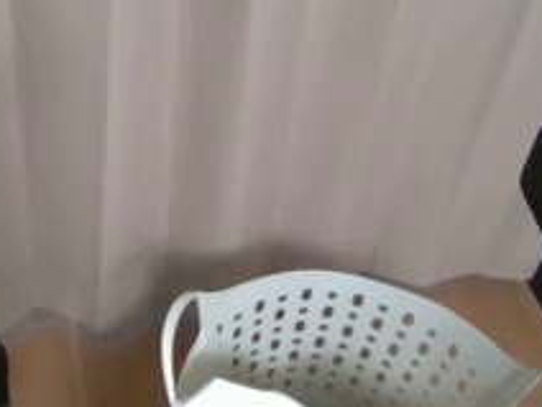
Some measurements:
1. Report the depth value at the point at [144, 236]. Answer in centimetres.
126.5 centimetres
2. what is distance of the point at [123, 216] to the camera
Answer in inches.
46.9 inches
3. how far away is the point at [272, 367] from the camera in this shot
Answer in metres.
1.262 metres
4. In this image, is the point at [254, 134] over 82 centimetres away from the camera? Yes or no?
Yes
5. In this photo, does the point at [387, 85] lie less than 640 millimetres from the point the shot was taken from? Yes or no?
No
